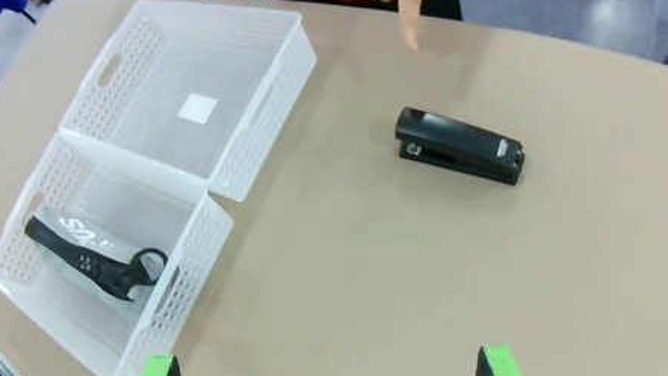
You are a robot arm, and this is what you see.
Input: Give me the longest visible dimension of the small black stapler. [cm]
Output: 11.9 cm or so.
